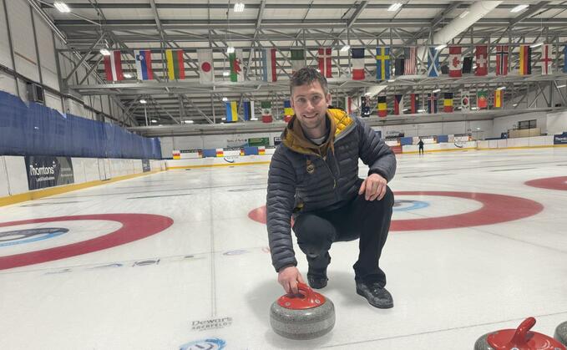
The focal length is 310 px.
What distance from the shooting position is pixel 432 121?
33.6 metres

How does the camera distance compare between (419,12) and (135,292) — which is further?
(419,12)

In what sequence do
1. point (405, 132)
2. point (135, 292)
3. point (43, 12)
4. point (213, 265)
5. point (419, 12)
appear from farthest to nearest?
point (405, 132)
point (419, 12)
point (43, 12)
point (213, 265)
point (135, 292)

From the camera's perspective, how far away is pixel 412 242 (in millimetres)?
2156

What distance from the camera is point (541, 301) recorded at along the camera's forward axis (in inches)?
49.4

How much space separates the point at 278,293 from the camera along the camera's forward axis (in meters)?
1.51

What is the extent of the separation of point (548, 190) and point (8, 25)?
13094 mm

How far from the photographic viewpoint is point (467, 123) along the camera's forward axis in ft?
112

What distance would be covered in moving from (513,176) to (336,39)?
11.0 meters

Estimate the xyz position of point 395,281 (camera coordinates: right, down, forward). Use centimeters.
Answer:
(56, 53, 156)

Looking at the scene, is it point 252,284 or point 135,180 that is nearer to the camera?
point 252,284

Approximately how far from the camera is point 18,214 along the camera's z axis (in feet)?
14.8

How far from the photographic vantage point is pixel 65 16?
12.1 m

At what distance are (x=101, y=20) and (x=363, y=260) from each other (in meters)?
15.0

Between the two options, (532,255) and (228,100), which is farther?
(228,100)

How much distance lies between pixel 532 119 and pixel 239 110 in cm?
2822

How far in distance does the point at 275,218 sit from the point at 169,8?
528 inches

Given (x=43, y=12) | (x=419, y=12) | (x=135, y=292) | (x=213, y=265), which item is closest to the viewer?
(x=135, y=292)

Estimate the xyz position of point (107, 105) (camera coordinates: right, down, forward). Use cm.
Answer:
(-1129, -444, 1994)

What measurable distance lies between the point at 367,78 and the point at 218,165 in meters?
12.5

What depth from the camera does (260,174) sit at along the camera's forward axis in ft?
35.9

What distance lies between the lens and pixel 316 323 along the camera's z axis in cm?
104

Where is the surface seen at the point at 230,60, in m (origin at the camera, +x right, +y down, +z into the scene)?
(-2.09, -4.54, 12.34)
